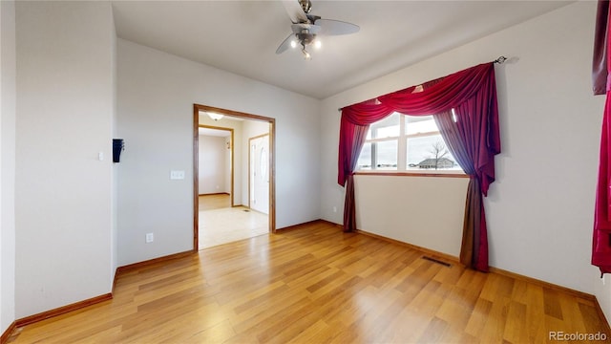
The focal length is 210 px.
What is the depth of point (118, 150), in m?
2.06
